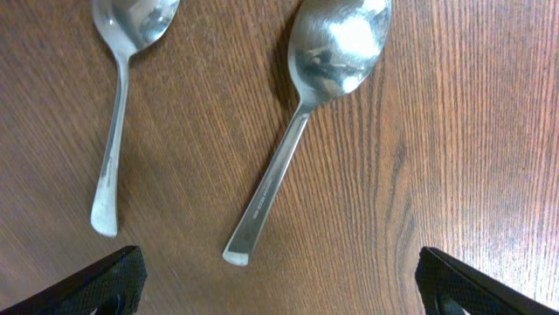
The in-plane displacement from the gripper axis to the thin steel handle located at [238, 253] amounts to 3 centimeters left and 7 centimeters down.
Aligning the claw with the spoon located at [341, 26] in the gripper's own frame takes 3 centimeters right and 7 centimeters up.
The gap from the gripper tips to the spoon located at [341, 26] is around 10 centimeters.
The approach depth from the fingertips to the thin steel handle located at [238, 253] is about 8 centimeters.
